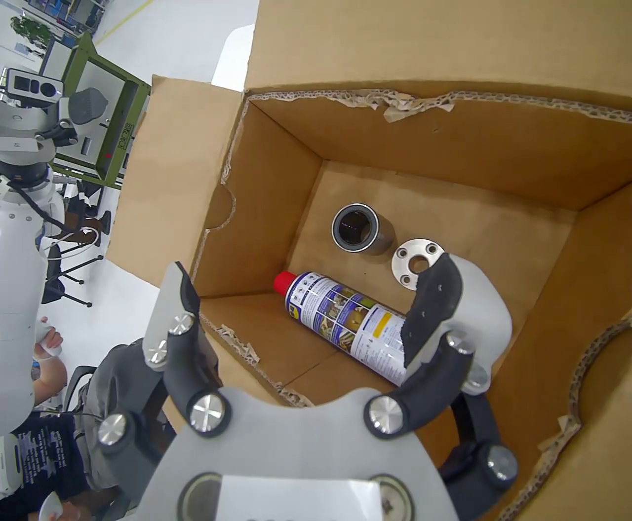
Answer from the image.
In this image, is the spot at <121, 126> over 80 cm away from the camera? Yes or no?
yes
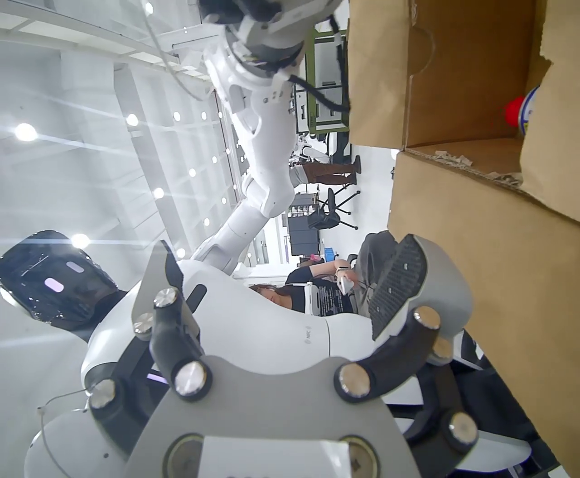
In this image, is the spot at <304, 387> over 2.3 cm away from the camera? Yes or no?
yes
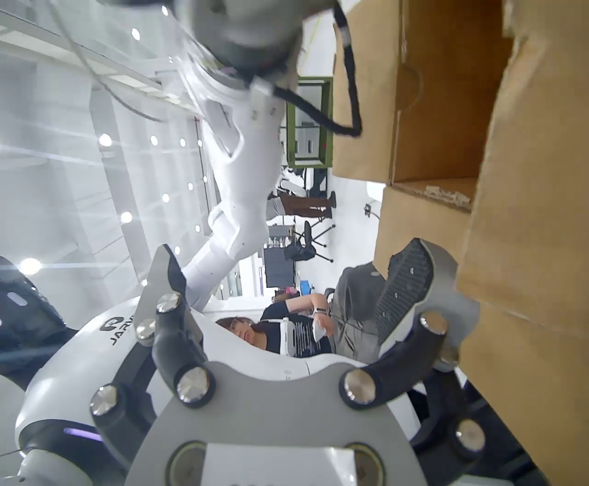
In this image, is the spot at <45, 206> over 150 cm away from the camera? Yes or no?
yes
